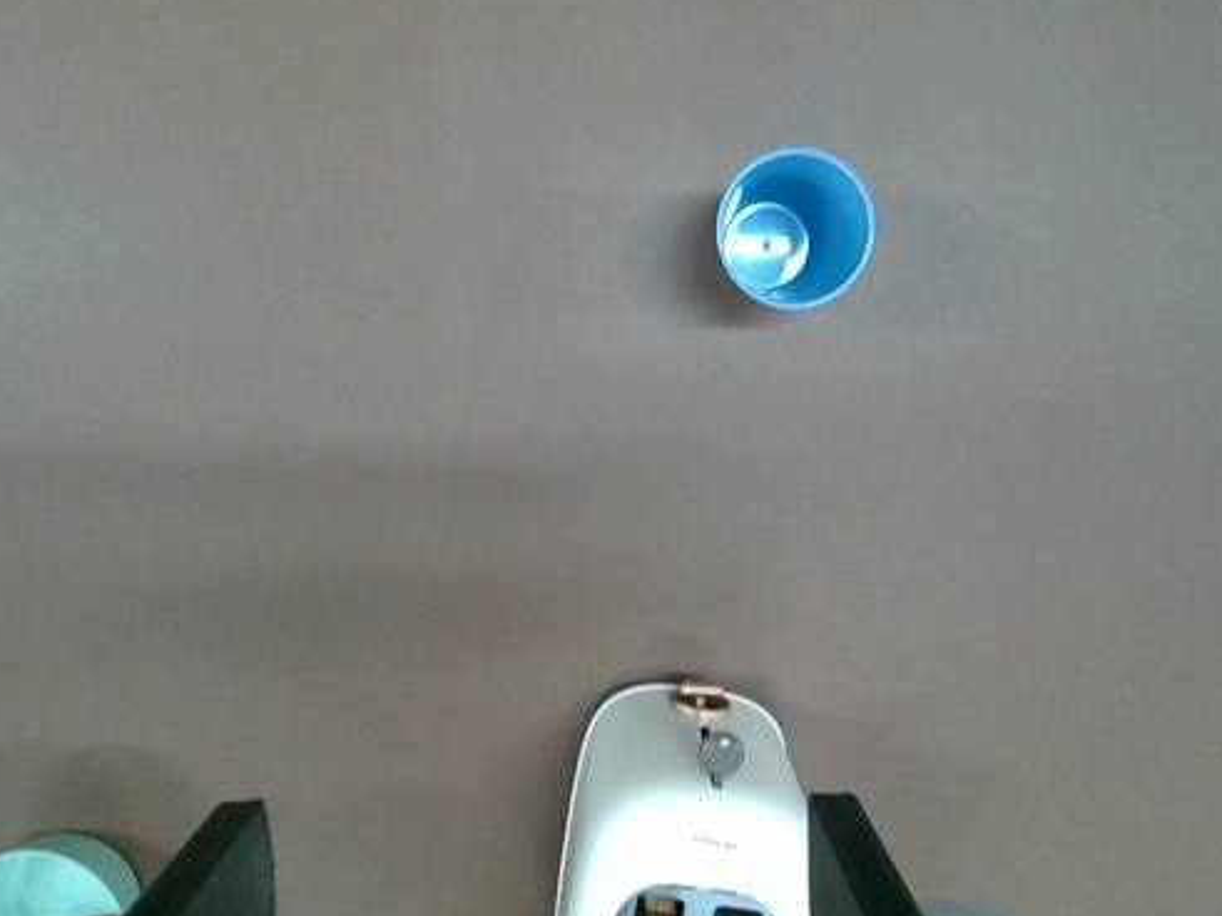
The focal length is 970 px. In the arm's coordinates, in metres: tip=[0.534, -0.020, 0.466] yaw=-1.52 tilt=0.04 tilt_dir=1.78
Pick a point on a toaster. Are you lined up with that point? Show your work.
Toaster: pixel (685, 864)
Going straight down, the gripper lands at: (610, 469)
Error right in the image ≈ 0.041 m
Error up in the image ≈ -0.187 m
Image right, in the arm's axes = (cos(yaw), sin(yaw)) = (cos(-1.52), sin(-1.52)) = (0.051, -0.999)
Image up, in the arm's axes = (-sin(yaw), cos(yaw)) = (0.999, 0.051)
Move = error right × image right + error up × image up = 0.041 × (0.051, -0.999) + (-0.187) × (0.999, 0.051) = (-0.185, -0.050) m
Goal = tip + move = (0.534, -0.020) + (-0.185, -0.050) = (0.349, -0.070) m
Distance to move = √((-0.185)² + (-0.050)²) = 0.192 m
Lined up (within 0.02 m)? 0.192 ≥ 0.02, so no
